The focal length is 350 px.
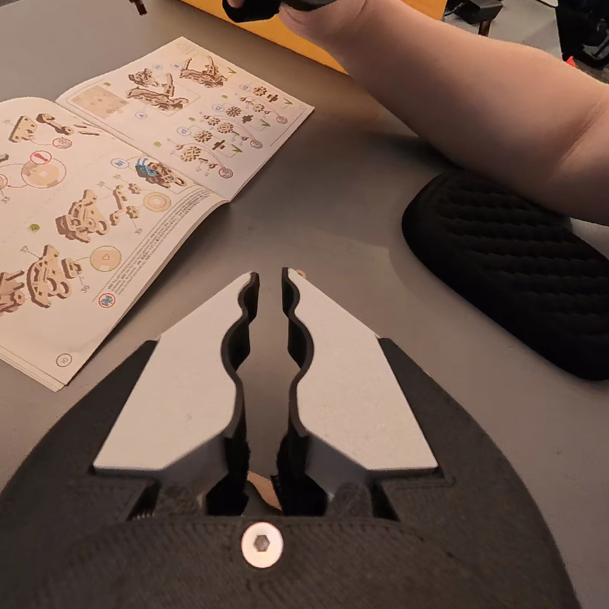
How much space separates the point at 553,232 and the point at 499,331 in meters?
0.110

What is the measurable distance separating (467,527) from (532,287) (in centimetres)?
23.8

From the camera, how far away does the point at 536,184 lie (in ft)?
1.018

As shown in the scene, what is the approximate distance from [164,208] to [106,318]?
0.232 ft

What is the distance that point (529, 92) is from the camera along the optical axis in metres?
0.280

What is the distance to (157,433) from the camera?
0.222ft

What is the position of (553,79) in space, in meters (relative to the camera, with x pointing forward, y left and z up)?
(0.279, -0.184, 0.169)

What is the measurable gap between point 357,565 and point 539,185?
0.349 m

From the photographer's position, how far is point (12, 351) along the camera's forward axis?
14.3 cm

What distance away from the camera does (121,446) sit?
6.5 centimetres

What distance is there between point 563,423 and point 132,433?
0.834ft

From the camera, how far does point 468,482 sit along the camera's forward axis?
0.065 meters

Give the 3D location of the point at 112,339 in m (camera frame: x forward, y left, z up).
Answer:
(0.161, 0.096, -0.017)

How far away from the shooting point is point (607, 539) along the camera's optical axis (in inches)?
7.79

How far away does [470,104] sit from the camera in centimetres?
28.5

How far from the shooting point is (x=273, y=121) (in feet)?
0.950

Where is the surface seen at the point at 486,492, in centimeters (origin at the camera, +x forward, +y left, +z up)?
(6.4, -3.1, -3.3)
